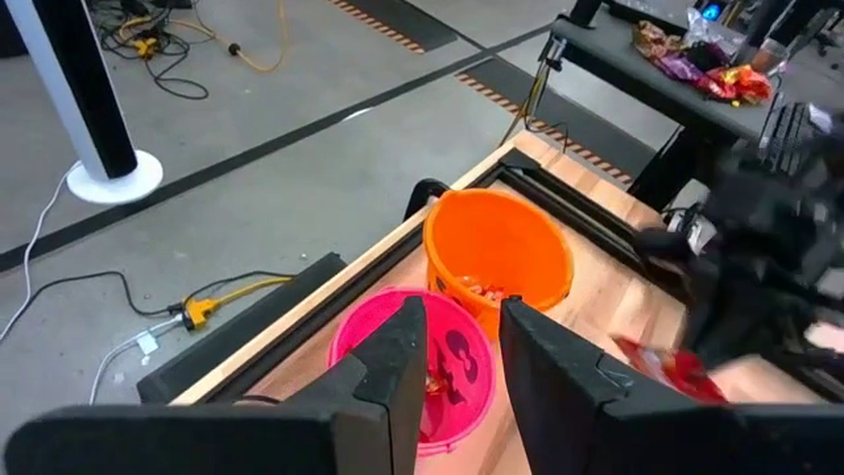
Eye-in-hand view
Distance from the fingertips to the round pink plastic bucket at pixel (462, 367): 342mm.
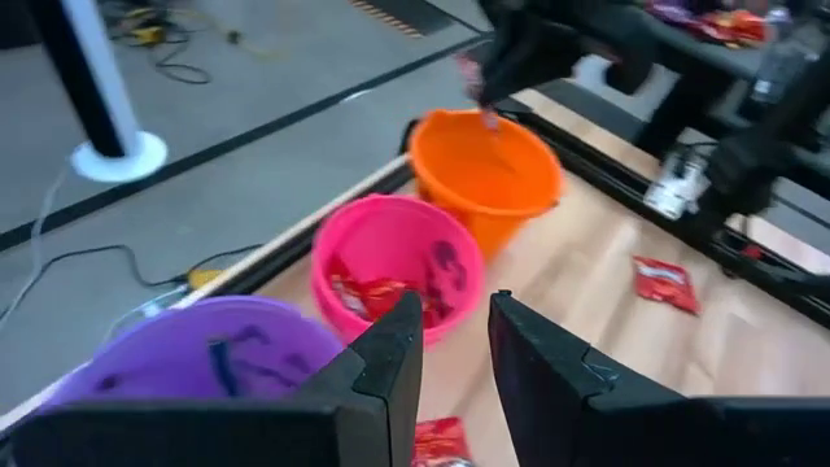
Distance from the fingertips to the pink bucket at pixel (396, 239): 325mm.
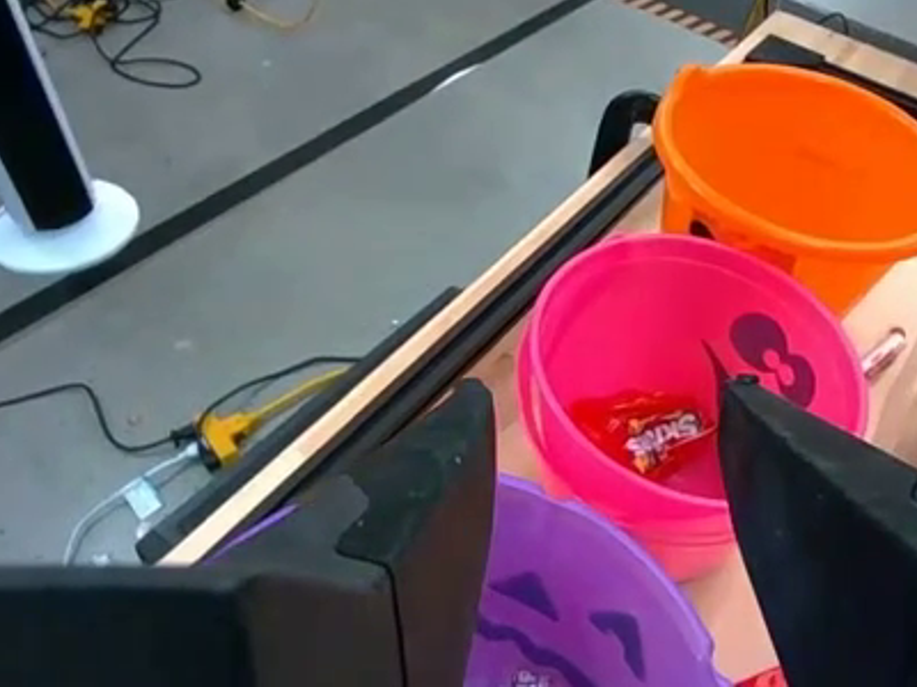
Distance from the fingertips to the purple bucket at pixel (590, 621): 186mm.
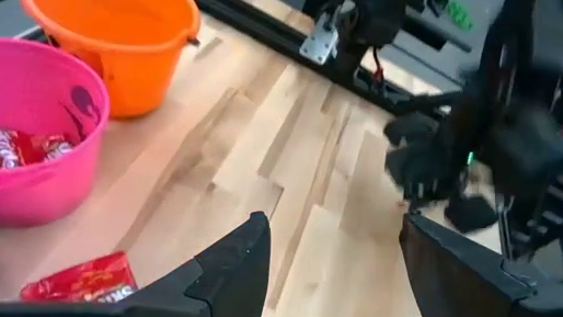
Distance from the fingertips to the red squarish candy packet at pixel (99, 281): 303mm.
